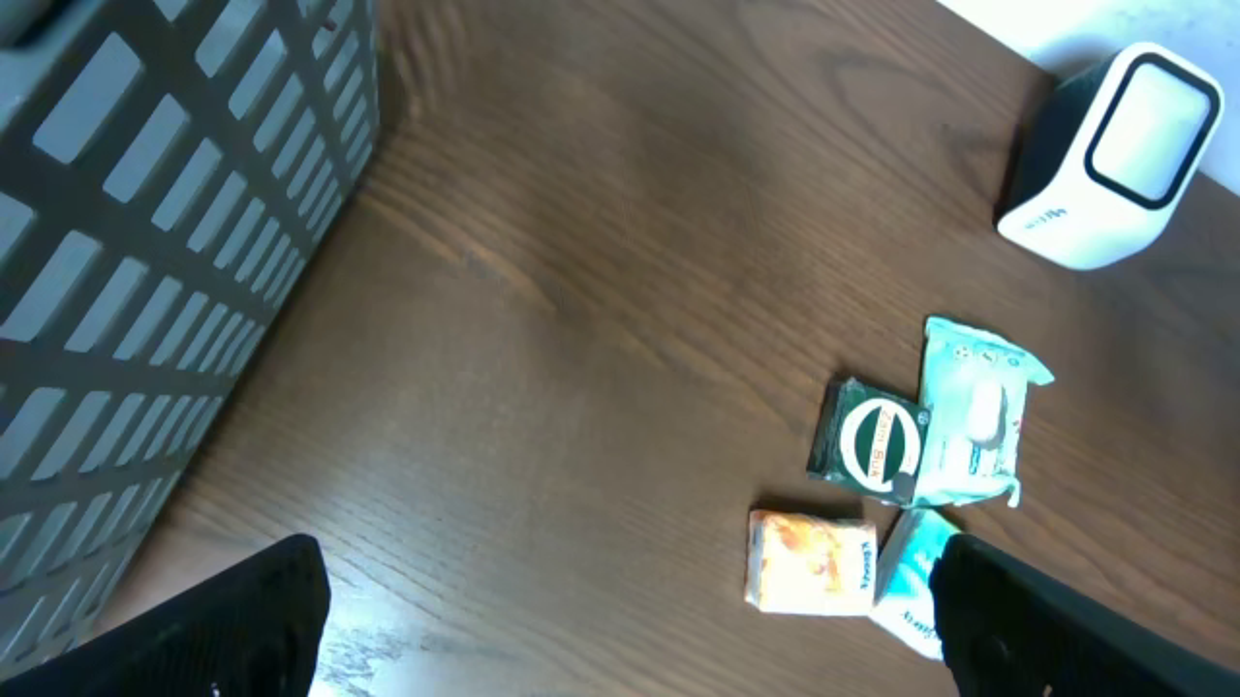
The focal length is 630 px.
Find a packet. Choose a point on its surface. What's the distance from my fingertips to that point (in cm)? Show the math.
Where the fingertips would meet: pixel (619, 572), depth ~ 9.5 cm
Packet: pixel (979, 370), depth ~ 40.9 cm
Ahead = object depth - fingertip depth = 40.9 - 9.5 = 31.4 cm
Right of the fingertips ~ 23.2 cm
Down from the fingertips ~ -2.0 cm
Straight-line distance = sqrt(ahead**2 + right**2 + down**2) = sqrt(31.4**2 + 23.2**2 + (-2.0)**2) = 39.1 cm
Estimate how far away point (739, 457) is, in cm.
38.5
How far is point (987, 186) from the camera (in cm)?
45.7
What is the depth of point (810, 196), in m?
0.42
